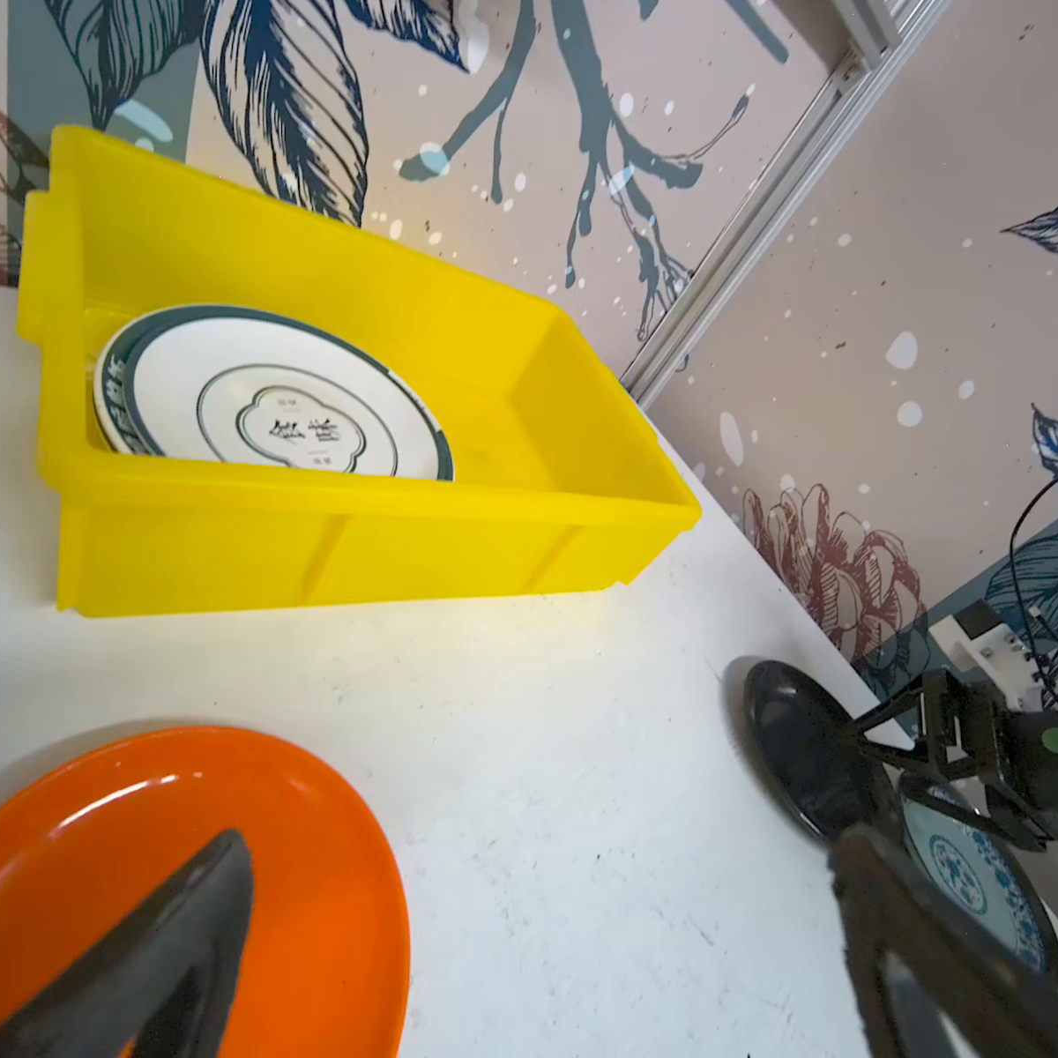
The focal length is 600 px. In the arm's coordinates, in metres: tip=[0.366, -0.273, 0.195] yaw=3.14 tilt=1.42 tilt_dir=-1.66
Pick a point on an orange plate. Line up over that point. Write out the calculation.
Orange plate: at (109, 880)
Spot straight below the gripper: below the picture
Offset right in the picture ≈ -0.066 m
Offset up in the picture ≈ 0.046 m
Picture right, in the arm's axes = (cos(yaw), sin(yaw)) = (cos(3.14), sin(3.14)) = (-1.000, 0.002)
Picture up, in the arm's axes = (-sin(yaw), cos(yaw)) = (-0.002, -1.000)
Move = offset right * picture right + offset up * picture up = -0.066 * (-1.000, 0.002) + 0.046 * (-0.002, -1.000) = (0.066, -0.046) m
Goal = tip + move = (0.366, -0.273) + (0.066, -0.046) = (0.432, -0.319) m
Length of the move = sqrt(0.066^2 + (-0.046)^2) = 0.080 m
Lined up already (within 0.02 m)? 0.080 >= 0.02, so no
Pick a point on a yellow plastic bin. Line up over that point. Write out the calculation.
Yellow plastic bin: at (340, 550)
Spot straight below the gripper: below the picture
Offset right in the picture ≈ -0.038 m
Offset up in the picture ≈ 0.173 m
Picture right, in the arm's axes = (cos(yaw), sin(yaw)) = (cos(3.14), sin(3.14)) = (-1.000, 0.002)
Picture up, in the arm's axes = (-sin(yaw), cos(yaw)) = (-0.002, -1.000)
Move = offset right * picture right + offset up * picture up = -0.038 * (-1.000, 0.002) + 0.173 * (-0.002, -1.000) = (0.038, -0.173) m
Goal = tip + move = (0.366, -0.273) + (0.038, -0.173) = (0.404, -0.446) m
Length of the move = sqrt(0.038^2 + (-0.173)^2) = 0.177 m
Lined up already (within 0.02 m)? 0.177 >= 0.02, so no
